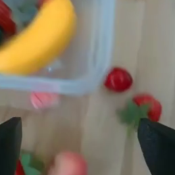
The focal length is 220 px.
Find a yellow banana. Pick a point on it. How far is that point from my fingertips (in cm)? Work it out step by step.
Where the fingertips would meet: at (81, 127), depth ≈ 11.0 cm
Yellow banana: at (29, 36), depth ≈ 19.5 cm
Ahead = object depth - fingertip depth = 19.5 - 11.0 = 8.5 cm
Right of the fingertips ≈ -3.9 cm
Down from the fingertips ≈ -6.6 cm
Distance = √(ahead² + right² + down²) = √(8.5² + (-3.9)² + (-6.6)²) = 11.4 cm
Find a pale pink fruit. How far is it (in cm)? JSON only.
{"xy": [67, 172], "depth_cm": 18.6}
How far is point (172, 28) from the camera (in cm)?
25.5
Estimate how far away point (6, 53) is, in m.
0.190
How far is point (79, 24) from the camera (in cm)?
23.3
